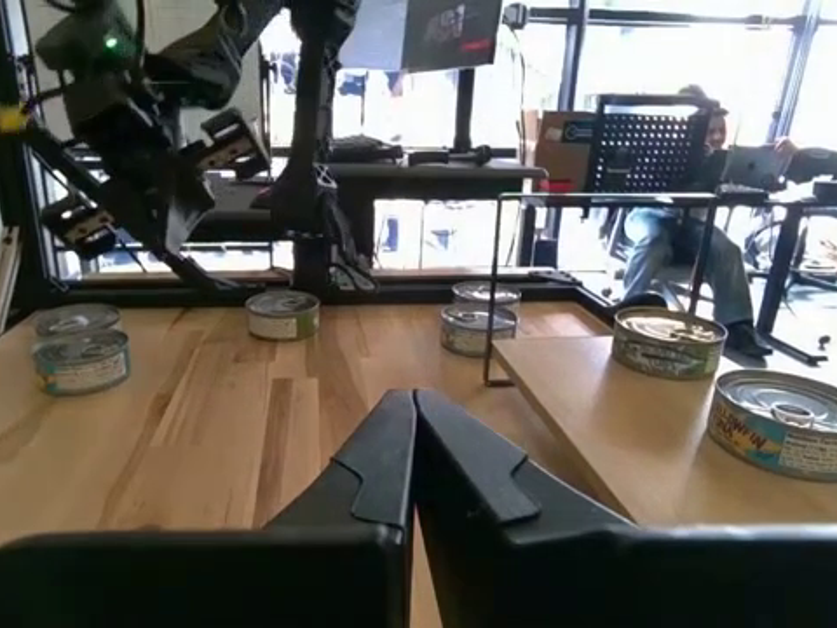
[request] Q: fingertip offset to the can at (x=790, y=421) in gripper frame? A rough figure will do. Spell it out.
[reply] right by twenty-five centimetres, down by twelve centimetres and forward by twenty centimetres
